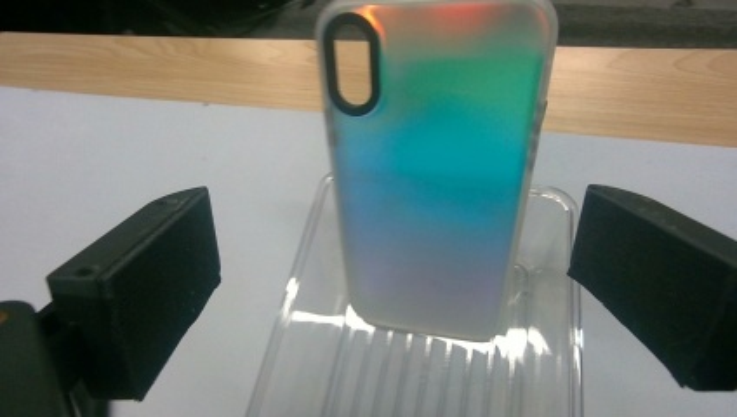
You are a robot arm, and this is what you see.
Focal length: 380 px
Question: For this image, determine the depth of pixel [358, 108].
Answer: Roughly 12.8 cm.

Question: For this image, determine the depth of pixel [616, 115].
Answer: Roughly 25.8 cm.

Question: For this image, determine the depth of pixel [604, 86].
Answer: Roughly 27.1 cm.

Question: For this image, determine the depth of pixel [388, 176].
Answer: Roughly 14.0 cm.

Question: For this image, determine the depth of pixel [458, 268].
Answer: Roughly 16.1 cm.

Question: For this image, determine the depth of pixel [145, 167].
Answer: Roughly 28.9 cm.

